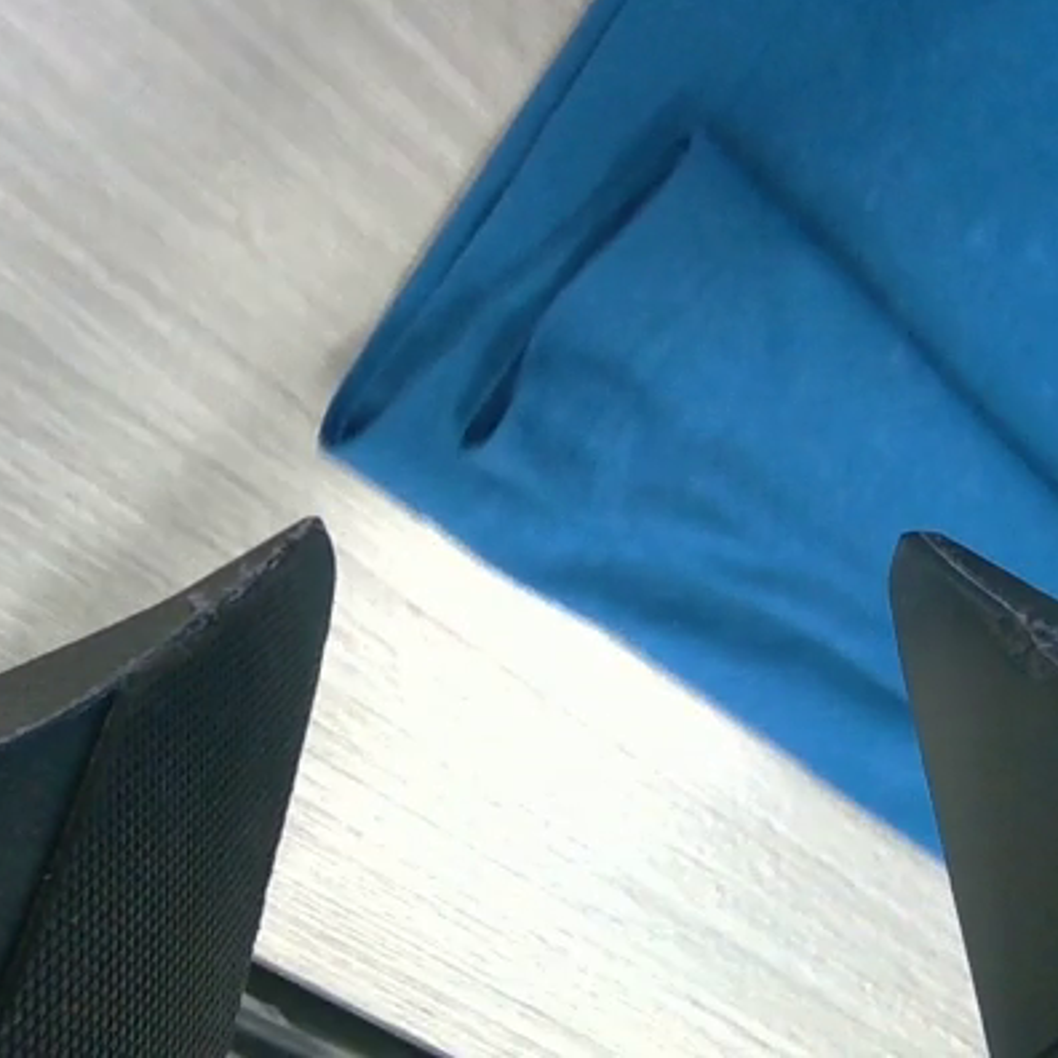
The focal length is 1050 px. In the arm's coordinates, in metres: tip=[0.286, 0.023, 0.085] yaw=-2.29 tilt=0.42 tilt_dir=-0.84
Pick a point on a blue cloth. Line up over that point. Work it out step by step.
Blue cloth: pixel (1000, 177)
Going straight down, the gripper lands at: (605, 367)
Offset right in the image ~ 0.075 m
Offset up in the image ~ 0.035 m
Image right, in the arm's axes = (cos(yaw), sin(yaw)) = (cos(-2.29), sin(-2.29)) = (-0.659, -0.752)
Image up, in the arm's axes = (-sin(yaw), cos(yaw)) = (0.752, -0.659)
Move = offset right * image right + offset up * image up = 0.075 * (-0.659, -0.752) + 0.035 * (0.752, -0.659) = (-0.023, -0.079) m
Target = tip + move = (0.286, 0.023) + (-0.023, -0.079) = (0.263, -0.056) m
Length of the move = sqrt((-0.023)**2 + (-0.079)**2) = 0.082 m
Lined up to begin with (within 0.02 m)? 0.082 >= 0.02, so no
